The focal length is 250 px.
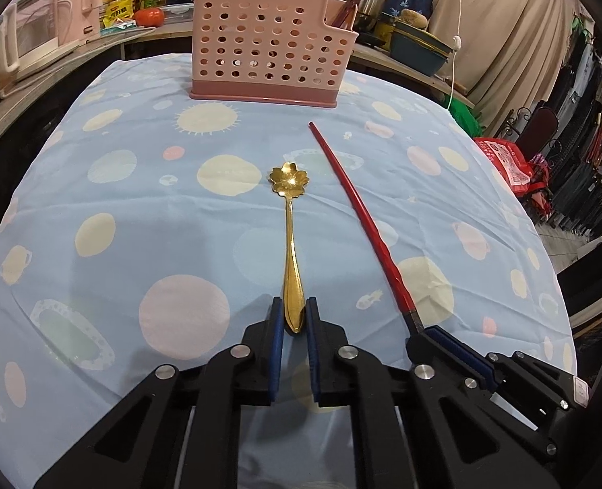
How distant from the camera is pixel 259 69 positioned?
22.1cm

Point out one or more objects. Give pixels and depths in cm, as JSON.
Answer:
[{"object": "gold spoon", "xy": [292, 236], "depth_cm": 15.4}, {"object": "pink holder", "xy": [266, 47], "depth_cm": 19.8}]

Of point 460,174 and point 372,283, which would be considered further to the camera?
point 460,174

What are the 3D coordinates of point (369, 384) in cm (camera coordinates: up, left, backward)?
(-4.2, -2.0, -6.3)

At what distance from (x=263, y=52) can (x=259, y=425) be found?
0.309 meters

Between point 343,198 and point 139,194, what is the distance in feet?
0.494

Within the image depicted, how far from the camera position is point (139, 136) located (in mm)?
181

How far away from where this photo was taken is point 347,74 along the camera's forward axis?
384 millimetres

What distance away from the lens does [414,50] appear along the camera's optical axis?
53.5 centimetres

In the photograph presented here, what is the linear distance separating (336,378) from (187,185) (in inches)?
6.01

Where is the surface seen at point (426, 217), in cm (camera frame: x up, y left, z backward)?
(2.2, -10.8, -19.3)

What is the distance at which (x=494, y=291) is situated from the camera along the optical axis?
6.57 inches

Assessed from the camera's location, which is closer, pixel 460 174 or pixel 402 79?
pixel 460 174

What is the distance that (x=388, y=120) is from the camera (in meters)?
0.292

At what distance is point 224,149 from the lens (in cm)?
18.8

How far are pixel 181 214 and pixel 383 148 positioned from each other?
208 millimetres

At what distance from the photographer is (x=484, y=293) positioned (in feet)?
0.535

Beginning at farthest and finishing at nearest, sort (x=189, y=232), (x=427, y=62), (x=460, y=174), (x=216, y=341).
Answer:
(x=427, y=62) → (x=460, y=174) → (x=189, y=232) → (x=216, y=341)
